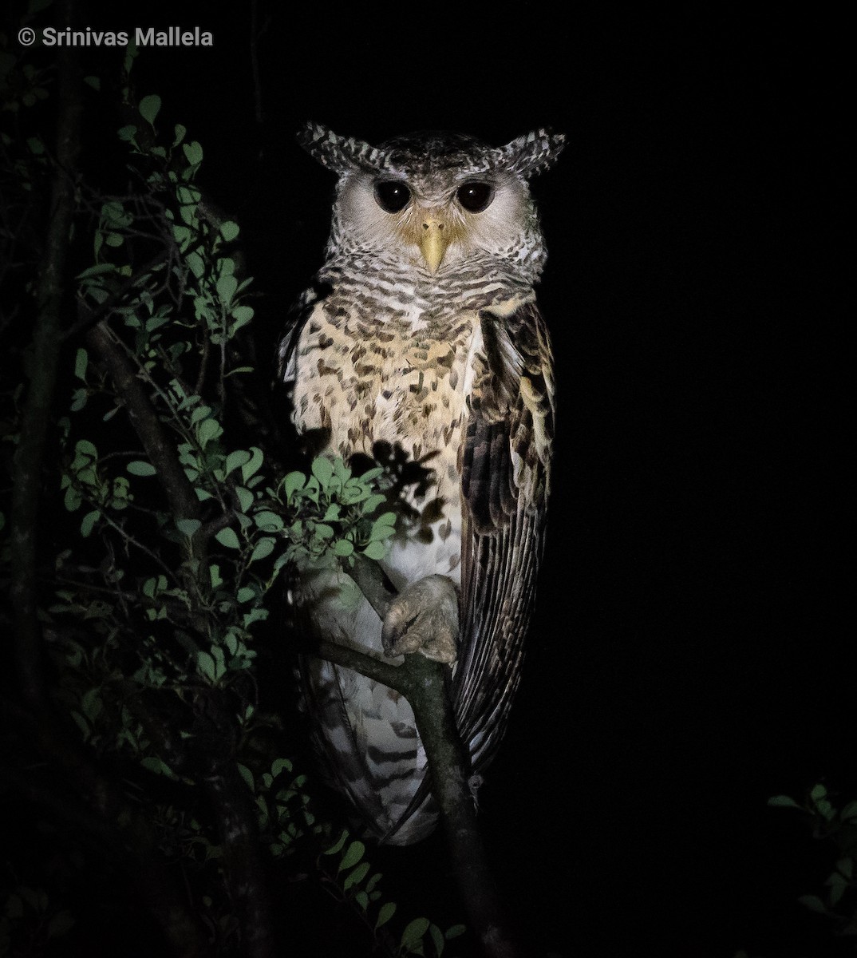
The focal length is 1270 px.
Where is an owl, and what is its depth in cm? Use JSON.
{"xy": [440, 417], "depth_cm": 92.2}
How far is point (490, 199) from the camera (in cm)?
97.7
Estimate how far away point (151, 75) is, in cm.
93.2
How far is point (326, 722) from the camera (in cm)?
105.9
